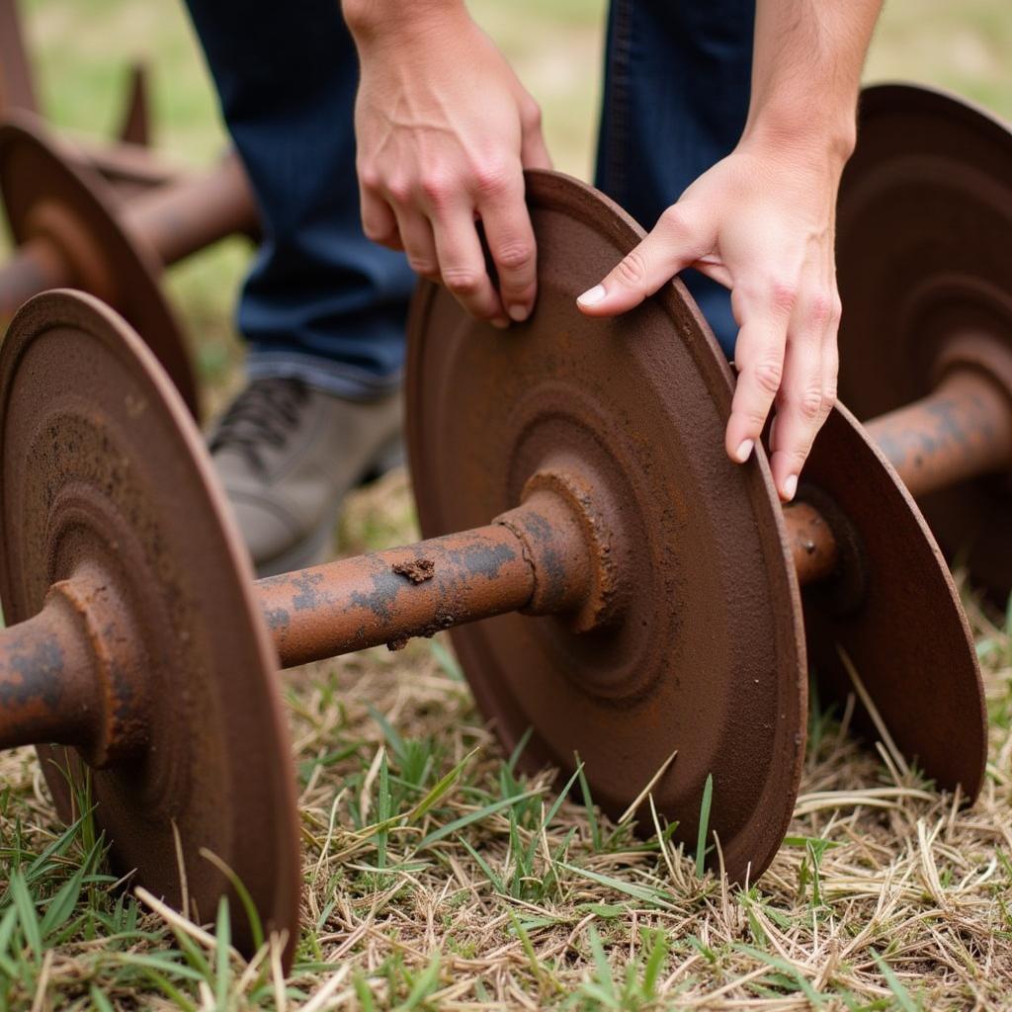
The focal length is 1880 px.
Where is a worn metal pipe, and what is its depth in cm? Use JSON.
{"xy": [395, 594], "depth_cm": 85.8}
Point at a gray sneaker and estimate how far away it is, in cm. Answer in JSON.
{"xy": [297, 464], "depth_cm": 127.0}
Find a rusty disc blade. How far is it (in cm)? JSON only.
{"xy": [671, 538], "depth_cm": 85.3}
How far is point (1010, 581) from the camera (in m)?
1.134
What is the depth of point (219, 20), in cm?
122.1
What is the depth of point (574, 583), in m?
0.895
